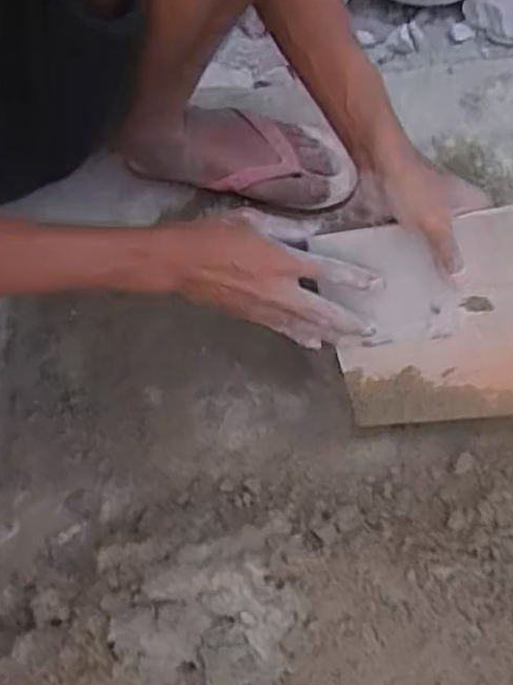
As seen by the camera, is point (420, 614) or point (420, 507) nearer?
point (420, 614)

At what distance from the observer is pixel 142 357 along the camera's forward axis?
2.805 feet

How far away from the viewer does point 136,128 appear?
749mm

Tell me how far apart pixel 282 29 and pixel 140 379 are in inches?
15.09

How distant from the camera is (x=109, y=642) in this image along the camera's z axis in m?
0.650

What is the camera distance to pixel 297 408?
815mm

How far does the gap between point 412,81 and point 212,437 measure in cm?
45.1

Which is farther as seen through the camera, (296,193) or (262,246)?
(296,193)

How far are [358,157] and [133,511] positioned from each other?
401 mm

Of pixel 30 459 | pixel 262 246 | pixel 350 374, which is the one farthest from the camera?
pixel 30 459

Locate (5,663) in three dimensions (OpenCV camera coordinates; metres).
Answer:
(-0.200, 0.255, 0.653)

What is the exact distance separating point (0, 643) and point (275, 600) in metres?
0.231

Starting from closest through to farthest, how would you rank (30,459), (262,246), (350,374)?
(262,246) → (350,374) → (30,459)

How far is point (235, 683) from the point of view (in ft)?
2.141

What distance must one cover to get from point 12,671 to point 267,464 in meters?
0.288

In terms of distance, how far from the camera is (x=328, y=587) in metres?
0.705

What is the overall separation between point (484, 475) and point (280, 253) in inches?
11.94

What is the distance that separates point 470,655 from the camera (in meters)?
0.642

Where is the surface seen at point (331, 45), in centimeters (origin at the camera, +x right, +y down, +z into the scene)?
(6.7, -26.6, 70.0)

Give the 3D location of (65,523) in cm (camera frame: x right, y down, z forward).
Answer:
(-18.6, 17.5, 79.0)

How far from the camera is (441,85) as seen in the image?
0.856m

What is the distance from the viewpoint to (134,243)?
2.003 feet
